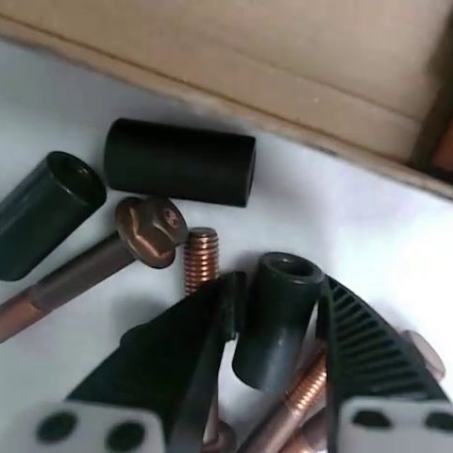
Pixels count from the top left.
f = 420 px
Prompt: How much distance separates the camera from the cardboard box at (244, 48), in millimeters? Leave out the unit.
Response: 105

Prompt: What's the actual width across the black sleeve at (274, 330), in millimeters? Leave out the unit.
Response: 17

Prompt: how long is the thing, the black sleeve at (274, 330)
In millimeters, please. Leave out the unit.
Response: 39

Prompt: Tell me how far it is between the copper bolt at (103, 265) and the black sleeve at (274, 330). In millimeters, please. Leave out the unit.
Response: 50

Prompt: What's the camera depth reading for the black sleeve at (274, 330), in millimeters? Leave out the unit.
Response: 115

